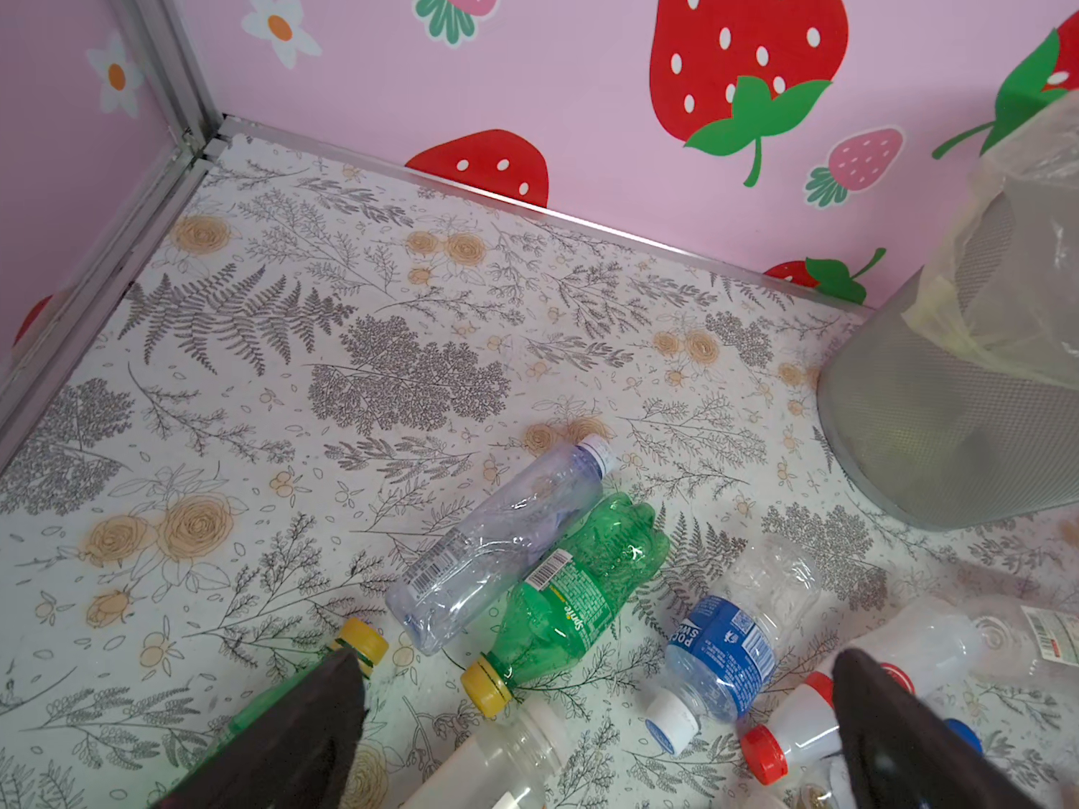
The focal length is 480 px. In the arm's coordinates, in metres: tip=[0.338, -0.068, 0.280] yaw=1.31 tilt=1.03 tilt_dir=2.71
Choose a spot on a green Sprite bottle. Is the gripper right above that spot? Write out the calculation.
Green Sprite bottle: at (581, 596)
Where the gripper would land: (493, 702)
Offset right in the picture ≈ 0.048 m
Offset up in the picture ≈ 0.053 m
Picture right, in the arm's axes = (cos(yaw), sin(yaw)) = (cos(1.31), sin(1.31)) = (0.258, 0.966)
Picture up, in the arm's axes = (-sin(yaw), cos(yaw)) = (-0.966, 0.258)
Move = offset right · picture right + offset up · picture up = 0.048 · (0.258, 0.966) + 0.053 · (-0.966, 0.258) = (-0.039, 0.060) m
Target = tip + move = (0.338, -0.068) + (-0.039, 0.060) = (0.299, -0.008) m
Length of the move = √((-0.039)² + 0.060²) = 0.072 m
Lined up (within 0.02 m)? 0.072 ≥ 0.02, so no
